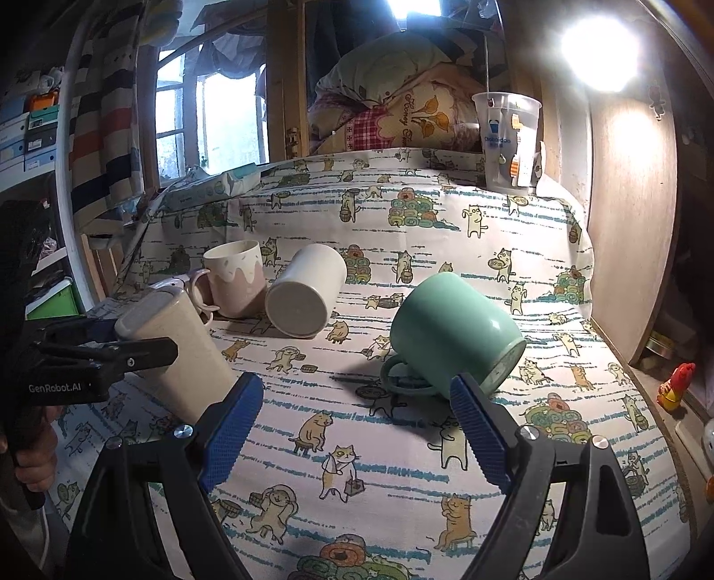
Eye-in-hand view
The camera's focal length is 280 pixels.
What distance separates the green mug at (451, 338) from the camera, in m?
0.185 meters
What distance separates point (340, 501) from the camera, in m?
0.142 meters
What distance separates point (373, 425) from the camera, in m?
0.198 meters
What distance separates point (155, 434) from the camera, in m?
0.175 meters
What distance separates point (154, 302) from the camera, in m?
0.162 meters
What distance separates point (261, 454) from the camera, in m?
0.173 meters
